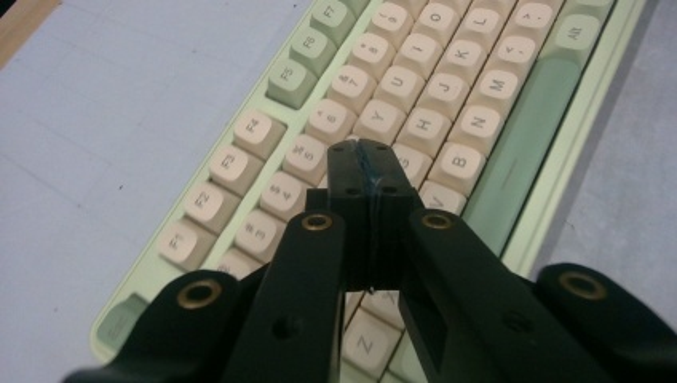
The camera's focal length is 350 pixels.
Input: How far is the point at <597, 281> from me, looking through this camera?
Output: Roughly 6.3 centimeters
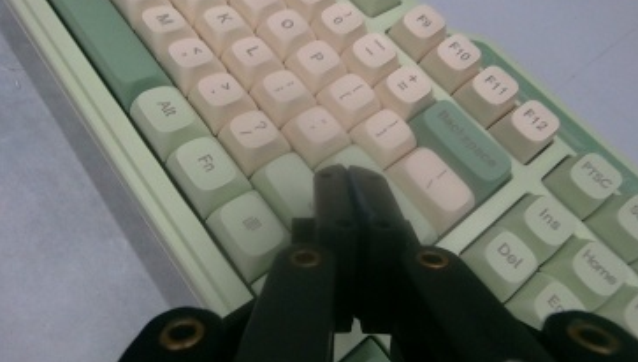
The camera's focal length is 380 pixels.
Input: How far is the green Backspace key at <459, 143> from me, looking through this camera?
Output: Roughly 12.9 centimeters
